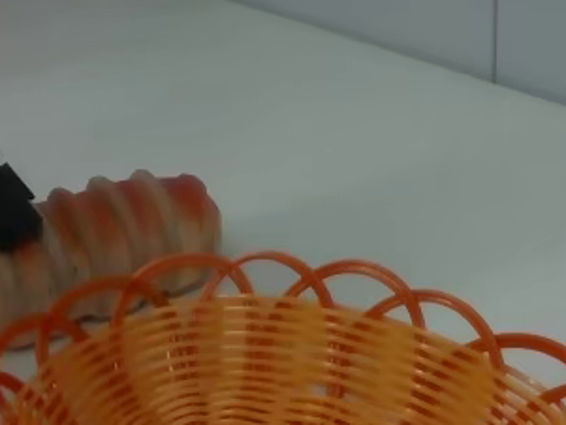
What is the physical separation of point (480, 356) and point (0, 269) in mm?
169

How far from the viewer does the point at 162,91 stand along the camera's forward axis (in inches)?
26.38

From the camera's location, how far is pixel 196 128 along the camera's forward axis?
60.8 centimetres

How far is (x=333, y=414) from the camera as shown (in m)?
0.35

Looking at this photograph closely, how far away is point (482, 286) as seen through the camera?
42.9cm

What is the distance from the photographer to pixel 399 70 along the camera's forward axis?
2.231 ft

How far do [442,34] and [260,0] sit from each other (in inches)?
7.92

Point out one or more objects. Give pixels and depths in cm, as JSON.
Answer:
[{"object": "long bread", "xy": [93, 237], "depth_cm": 41.3}]

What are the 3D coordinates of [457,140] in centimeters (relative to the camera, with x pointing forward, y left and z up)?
(56.7, -8.7, 3.6)

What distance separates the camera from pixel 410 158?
0.55 metres

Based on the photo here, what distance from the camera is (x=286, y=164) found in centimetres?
55.2

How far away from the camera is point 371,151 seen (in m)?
0.56

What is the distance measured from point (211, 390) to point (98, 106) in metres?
0.33

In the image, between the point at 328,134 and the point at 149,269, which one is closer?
the point at 149,269

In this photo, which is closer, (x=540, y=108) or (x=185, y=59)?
(x=540, y=108)

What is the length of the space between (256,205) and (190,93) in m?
0.17

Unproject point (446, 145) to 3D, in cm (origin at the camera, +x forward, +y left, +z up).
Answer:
(56.2, -8.1, 3.3)

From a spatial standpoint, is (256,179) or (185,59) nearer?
(256,179)
